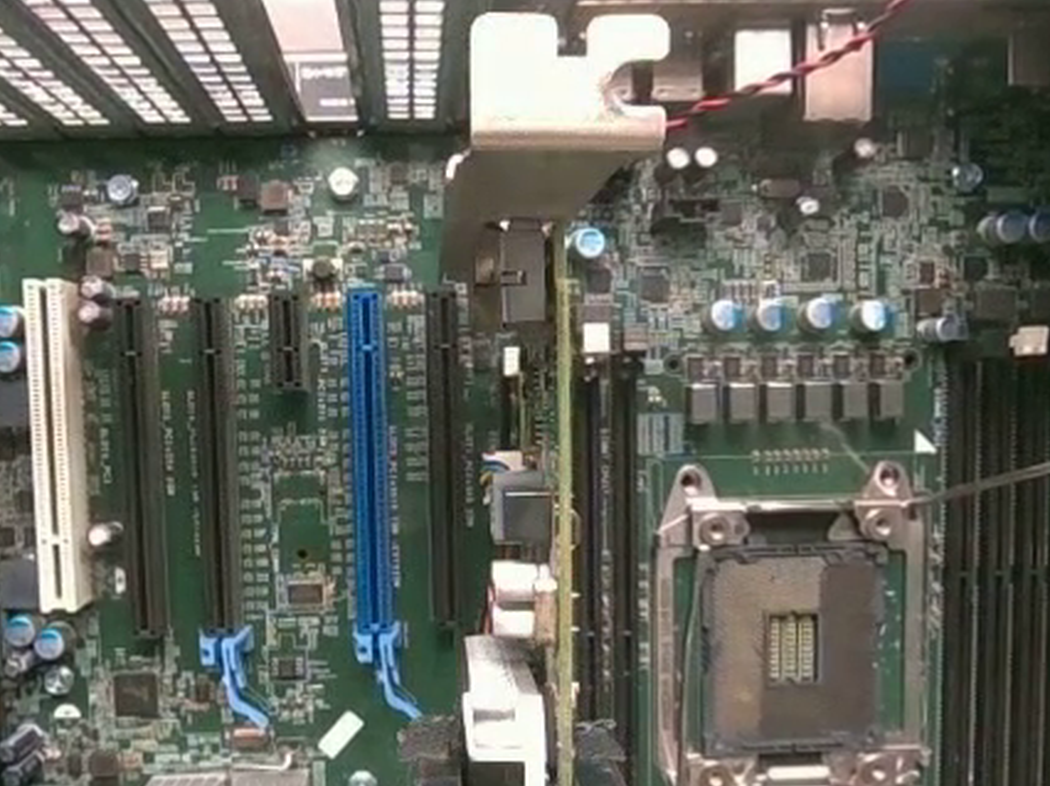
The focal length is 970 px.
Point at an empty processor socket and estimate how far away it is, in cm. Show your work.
Pixel: (787, 646)
Opposite edges: (791, 548), (795, 750)
Apparent size = sqrt((795 - 791)^2 + (750 - 548)^2) = 202 px
True size ≈ 5.7 cm
Depth = focal length * true size / apparent size = 970 * 5.7 / 202 = 27.4 cm
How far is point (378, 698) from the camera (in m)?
0.267
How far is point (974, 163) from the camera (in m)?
0.265
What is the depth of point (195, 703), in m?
0.266
